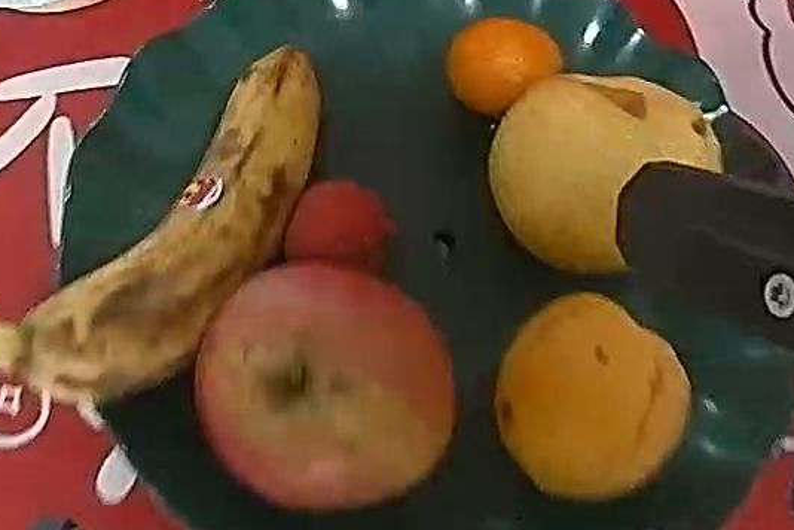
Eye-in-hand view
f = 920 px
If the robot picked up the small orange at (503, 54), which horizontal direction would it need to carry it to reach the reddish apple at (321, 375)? left
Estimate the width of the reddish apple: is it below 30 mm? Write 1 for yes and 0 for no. 0
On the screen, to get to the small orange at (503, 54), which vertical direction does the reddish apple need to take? up
